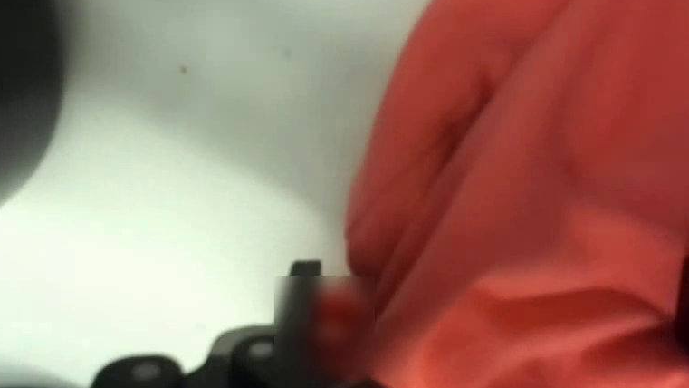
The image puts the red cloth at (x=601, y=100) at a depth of 14 cm.
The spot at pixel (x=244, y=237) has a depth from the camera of 19 cm.
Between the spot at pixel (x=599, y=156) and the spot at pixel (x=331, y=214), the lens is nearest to the spot at pixel (x=599, y=156).
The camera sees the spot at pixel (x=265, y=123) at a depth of 17 cm.
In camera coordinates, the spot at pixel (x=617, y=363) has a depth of 16 cm.
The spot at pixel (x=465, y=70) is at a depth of 15 cm.
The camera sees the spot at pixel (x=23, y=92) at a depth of 15 cm.
